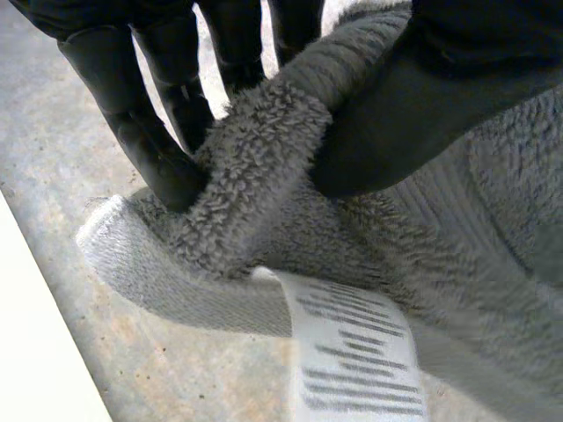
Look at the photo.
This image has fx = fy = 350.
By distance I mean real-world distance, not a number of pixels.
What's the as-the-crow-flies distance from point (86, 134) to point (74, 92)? 0.13 m
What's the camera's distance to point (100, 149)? 0.69 m
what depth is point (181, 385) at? 0.51 m
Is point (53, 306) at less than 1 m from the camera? yes
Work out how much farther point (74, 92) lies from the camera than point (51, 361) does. 0.22 m
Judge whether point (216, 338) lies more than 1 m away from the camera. no
